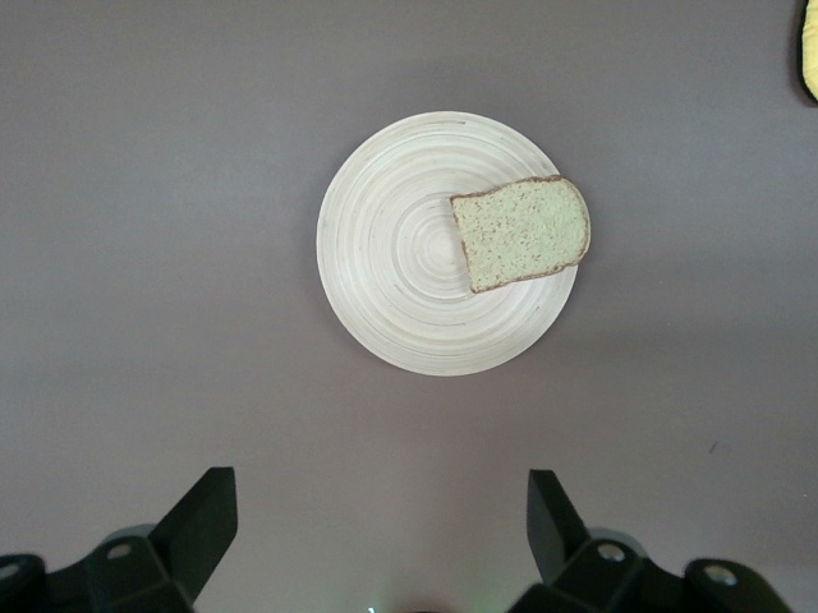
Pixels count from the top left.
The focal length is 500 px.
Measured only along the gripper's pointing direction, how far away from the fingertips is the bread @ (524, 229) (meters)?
0.402m
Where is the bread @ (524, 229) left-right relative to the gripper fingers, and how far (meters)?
Right by 0.134m
